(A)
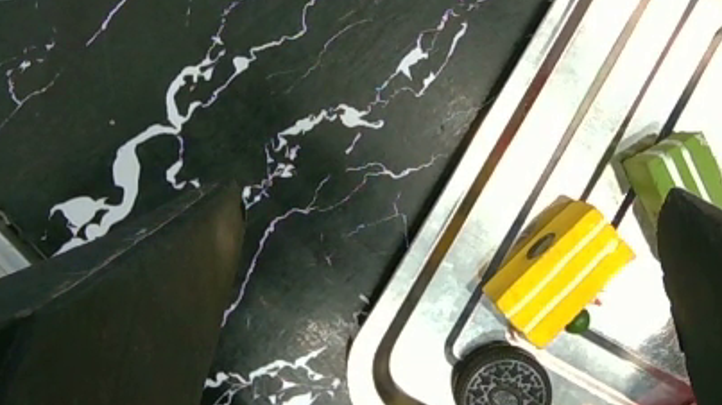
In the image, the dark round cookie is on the right.
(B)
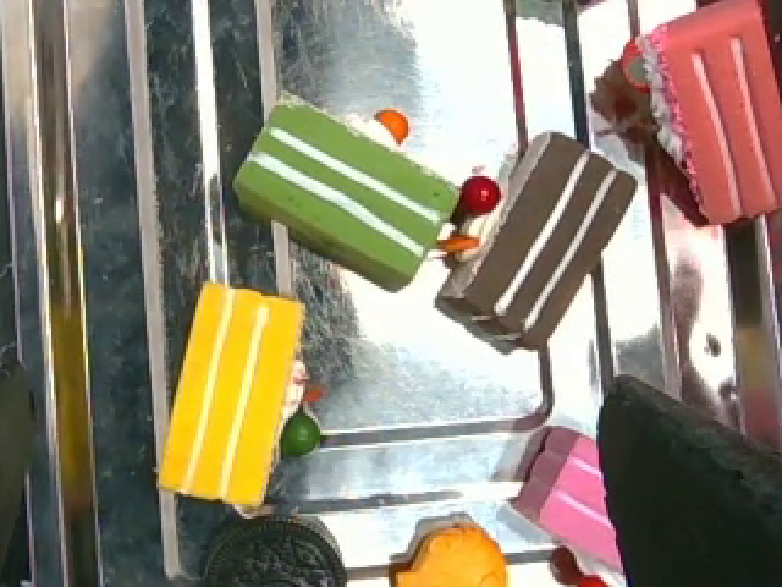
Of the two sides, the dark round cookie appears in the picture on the left.
